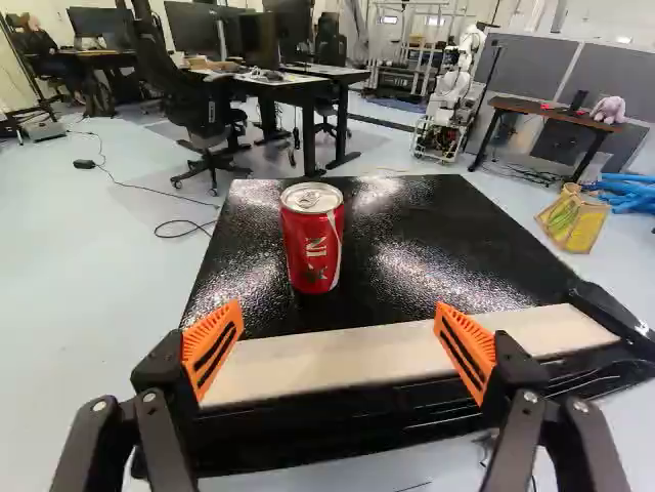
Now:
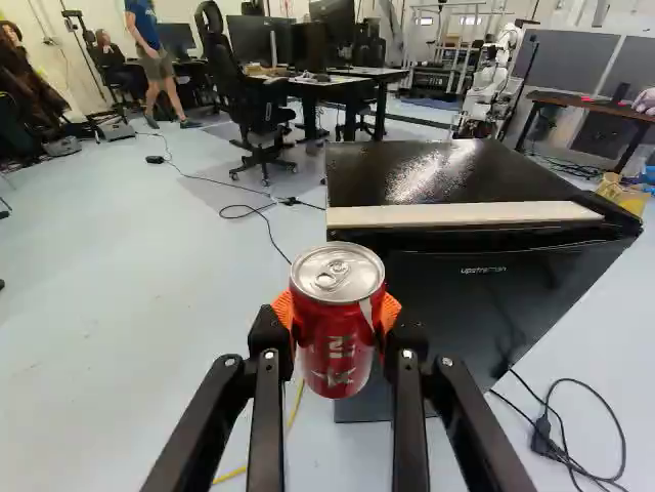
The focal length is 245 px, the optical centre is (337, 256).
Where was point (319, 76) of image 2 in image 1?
[271, 73]
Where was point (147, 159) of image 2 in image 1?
[75, 163]
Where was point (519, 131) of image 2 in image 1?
[481, 137]
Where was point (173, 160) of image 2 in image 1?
[107, 164]
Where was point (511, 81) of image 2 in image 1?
[473, 86]
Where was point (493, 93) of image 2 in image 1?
[456, 98]
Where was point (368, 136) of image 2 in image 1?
[332, 139]
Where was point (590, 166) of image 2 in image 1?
[548, 172]
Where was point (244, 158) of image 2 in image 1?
[190, 163]
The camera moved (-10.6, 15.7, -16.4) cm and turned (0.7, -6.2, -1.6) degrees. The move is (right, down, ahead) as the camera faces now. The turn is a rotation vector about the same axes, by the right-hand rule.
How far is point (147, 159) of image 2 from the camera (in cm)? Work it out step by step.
Same point in image 1: (75, 163)
Lens distortion: too large to triangulate
Depth by eye ≈ 265.4 cm
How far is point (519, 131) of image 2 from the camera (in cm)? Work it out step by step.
Same point in image 1: (481, 137)
Lens distortion: small
Without the rotation = (481, 137) rotated by (-0.7, 6.2, 1.6) degrees = (522, 137)
Shift in y = 137 - 131 = 6 px, too small to triangulate
Depth by eye ≈ 286.9 cm
